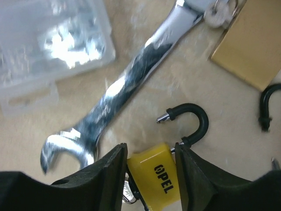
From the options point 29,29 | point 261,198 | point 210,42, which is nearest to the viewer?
point 261,198

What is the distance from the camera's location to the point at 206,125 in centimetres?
15.9

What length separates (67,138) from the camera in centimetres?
16.7

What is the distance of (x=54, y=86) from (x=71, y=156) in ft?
0.209

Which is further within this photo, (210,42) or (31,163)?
(31,163)

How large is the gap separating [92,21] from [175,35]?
64 millimetres

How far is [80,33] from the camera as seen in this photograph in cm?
13.8

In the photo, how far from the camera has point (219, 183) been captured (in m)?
0.072

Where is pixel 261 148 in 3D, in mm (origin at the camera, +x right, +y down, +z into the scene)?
(109, 39, 161)

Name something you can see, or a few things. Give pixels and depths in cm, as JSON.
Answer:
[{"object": "wrench", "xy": [127, 92], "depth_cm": 16.0}, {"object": "yellow padlock", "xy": [155, 174], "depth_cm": 13.8}]

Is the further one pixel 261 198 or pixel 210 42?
pixel 210 42

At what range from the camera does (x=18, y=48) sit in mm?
133

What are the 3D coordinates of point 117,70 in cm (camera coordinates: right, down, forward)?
(-1.9, -3.0, 16.5)

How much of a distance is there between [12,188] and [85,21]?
0.127 m

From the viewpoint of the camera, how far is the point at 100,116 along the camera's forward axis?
0.164 meters

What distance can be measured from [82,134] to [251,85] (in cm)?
14.7

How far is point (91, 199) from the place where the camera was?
0.202ft

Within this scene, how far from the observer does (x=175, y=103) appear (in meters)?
0.164
